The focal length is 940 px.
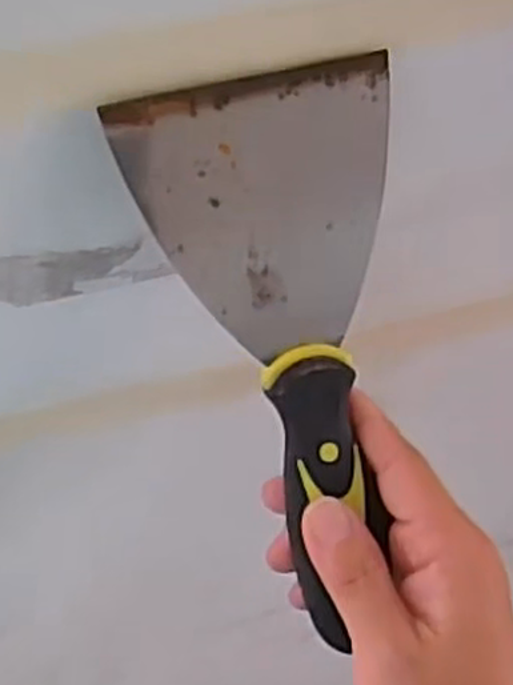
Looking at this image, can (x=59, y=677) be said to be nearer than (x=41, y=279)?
No

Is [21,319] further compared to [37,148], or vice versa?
[21,319]

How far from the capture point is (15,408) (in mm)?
386

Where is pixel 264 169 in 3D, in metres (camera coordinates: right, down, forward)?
(0.003, -0.057, 0.305)

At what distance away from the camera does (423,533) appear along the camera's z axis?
12.28 inches

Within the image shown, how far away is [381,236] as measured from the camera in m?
0.373

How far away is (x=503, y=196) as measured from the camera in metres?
0.387

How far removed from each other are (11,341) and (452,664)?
0.630ft

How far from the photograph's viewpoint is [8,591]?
1.603 ft

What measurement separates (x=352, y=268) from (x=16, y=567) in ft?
0.839

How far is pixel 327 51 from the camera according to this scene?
0.981ft

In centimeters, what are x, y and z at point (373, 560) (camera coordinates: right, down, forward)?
(3.8, 6.9, 31.0)

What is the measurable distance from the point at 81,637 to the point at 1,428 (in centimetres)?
19.9

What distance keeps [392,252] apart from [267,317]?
0.298 feet

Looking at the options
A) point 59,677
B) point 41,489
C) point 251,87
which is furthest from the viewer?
point 59,677

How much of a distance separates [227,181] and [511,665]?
17.7cm

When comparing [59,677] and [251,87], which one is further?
[59,677]

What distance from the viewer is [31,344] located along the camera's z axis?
0.365 m

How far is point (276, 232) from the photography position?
309mm

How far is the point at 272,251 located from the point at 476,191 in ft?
0.370

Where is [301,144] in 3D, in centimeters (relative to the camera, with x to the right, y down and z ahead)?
(1.5, -6.5, 30.5)

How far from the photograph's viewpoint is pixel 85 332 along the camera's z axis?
37.3 centimetres

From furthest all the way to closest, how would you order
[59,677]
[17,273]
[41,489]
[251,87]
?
[59,677]
[41,489]
[17,273]
[251,87]
